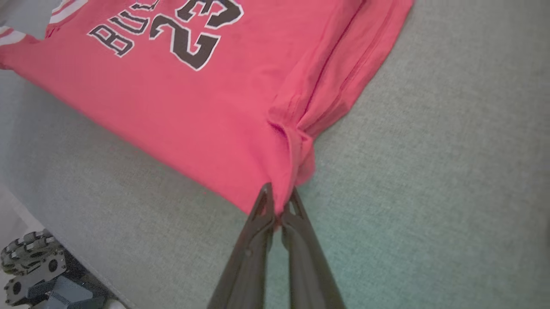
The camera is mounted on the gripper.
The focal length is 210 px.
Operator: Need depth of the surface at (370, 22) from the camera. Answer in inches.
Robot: 6.9
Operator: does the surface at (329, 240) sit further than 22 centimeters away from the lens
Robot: No.
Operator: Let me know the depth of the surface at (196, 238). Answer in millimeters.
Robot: 163
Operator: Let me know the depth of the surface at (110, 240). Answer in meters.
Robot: 0.182
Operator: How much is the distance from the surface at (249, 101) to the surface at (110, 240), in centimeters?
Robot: 17.1
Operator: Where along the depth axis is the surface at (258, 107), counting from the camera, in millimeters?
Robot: 158
